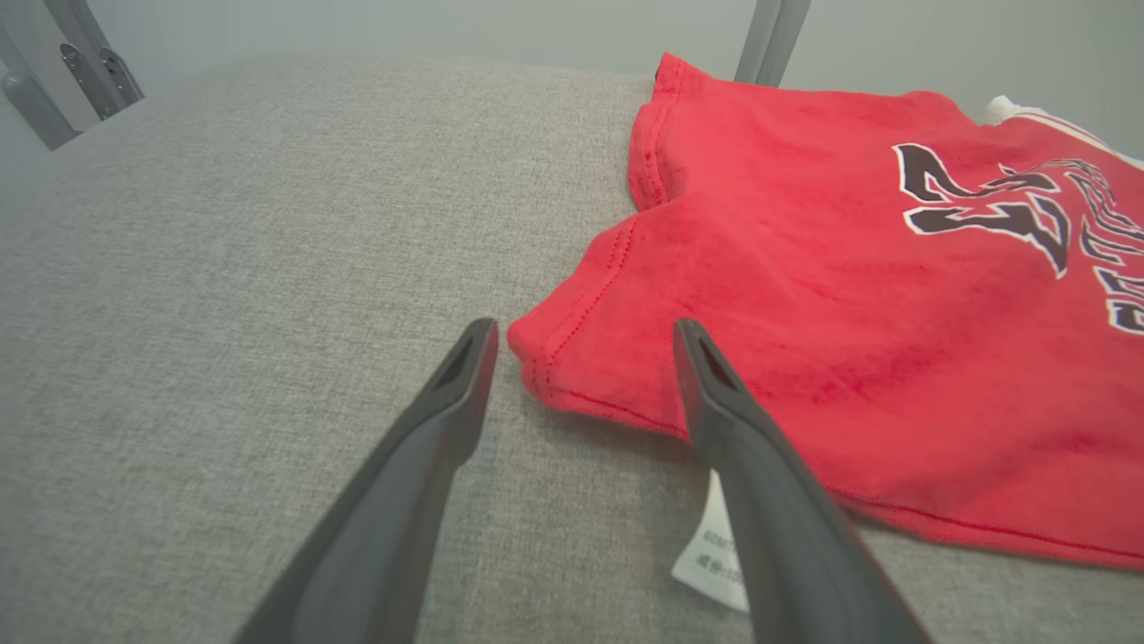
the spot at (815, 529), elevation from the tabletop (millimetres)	60
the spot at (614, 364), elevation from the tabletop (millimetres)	25
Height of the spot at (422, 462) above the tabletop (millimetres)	53
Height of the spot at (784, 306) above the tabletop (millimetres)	16
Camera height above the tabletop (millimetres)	123
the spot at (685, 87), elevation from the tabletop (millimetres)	0
